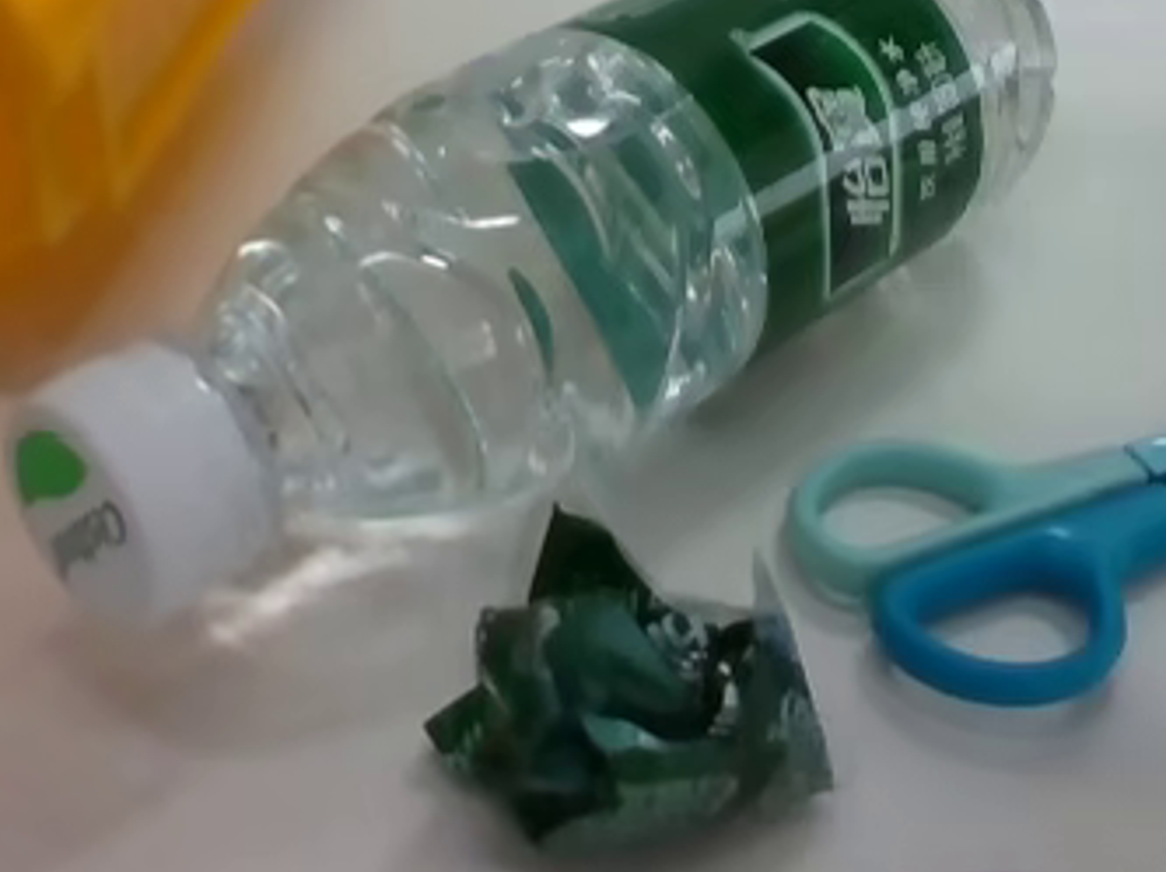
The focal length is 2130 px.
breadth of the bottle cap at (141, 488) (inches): 1.2
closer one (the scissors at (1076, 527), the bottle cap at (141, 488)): bottle cap
